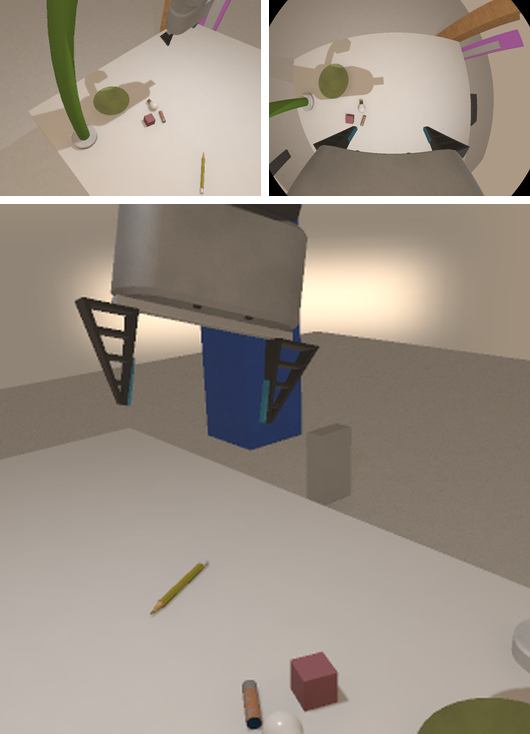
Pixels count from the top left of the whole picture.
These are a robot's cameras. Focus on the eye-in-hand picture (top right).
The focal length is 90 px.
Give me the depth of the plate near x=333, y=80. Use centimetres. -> Around 33.6 centimetres
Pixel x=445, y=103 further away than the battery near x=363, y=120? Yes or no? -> Yes
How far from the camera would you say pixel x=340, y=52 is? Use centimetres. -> Around 33.8 centimetres
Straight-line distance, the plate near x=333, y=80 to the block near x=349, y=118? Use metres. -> Around 0.185 metres
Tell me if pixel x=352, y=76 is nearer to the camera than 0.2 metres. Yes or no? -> No
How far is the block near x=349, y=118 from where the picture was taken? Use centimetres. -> Around 34.1 centimetres
